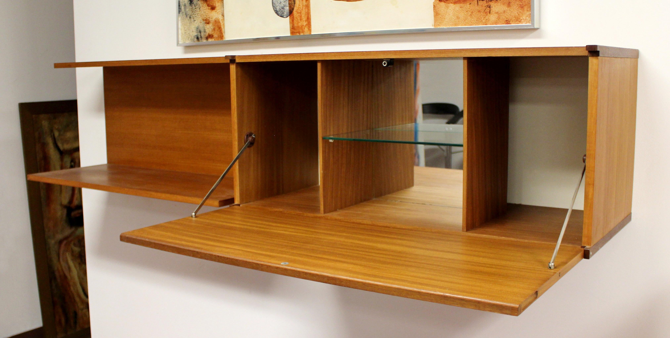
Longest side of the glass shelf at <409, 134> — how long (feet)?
1 ft
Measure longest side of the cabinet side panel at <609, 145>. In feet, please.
1 ft
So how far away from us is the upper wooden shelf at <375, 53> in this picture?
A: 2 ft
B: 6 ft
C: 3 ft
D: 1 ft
B
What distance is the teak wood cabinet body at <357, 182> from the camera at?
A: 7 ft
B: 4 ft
A
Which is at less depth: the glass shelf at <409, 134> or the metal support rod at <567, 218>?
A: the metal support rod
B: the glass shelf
A
